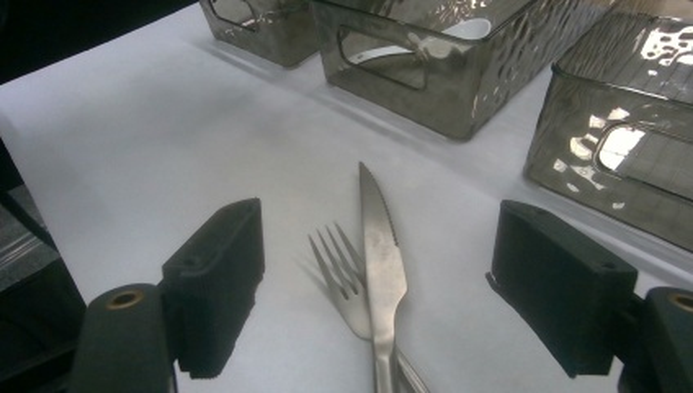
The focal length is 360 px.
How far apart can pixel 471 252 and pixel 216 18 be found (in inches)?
14.41

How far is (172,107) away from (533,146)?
0.312 metres

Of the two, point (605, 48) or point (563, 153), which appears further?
point (605, 48)

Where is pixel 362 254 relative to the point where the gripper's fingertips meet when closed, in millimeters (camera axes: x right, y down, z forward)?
(1, 27, 96)

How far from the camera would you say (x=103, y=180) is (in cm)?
28.1

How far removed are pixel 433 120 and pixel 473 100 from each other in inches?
1.37

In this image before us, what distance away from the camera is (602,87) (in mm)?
159

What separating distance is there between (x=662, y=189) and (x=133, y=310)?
0.724 feet

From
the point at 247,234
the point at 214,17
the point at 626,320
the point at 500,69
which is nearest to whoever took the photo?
the point at 626,320

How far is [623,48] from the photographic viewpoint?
29.2 centimetres

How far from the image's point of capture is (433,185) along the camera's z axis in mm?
235

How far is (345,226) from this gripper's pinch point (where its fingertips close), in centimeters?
11.1

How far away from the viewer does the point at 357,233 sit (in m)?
0.218

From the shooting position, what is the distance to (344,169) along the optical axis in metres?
0.255

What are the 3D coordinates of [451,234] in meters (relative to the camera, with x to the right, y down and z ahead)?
(0.062, 0.022, 0.209)

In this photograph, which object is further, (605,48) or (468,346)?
(605,48)

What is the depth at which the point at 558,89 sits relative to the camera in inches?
6.88

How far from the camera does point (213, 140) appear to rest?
29.8 centimetres

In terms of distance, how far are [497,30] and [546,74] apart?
12.4 centimetres

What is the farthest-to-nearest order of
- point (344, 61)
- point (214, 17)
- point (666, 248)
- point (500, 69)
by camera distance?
point (214, 17)
point (344, 61)
point (500, 69)
point (666, 248)

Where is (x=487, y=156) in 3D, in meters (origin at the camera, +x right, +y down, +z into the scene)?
(0.098, -0.028, 0.246)

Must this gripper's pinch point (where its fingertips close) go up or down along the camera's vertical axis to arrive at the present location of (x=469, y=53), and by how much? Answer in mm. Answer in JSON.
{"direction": "up", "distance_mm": 89}

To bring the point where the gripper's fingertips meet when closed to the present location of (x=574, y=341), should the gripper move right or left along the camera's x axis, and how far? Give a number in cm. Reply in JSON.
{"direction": "right", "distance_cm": 3.7}

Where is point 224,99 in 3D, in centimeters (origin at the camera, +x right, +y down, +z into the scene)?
(-11.5, -9.2, 33.7)

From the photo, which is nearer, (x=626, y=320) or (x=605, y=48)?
(x=626, y=320)

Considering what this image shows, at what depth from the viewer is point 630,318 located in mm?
65

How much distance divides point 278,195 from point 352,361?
121 mm
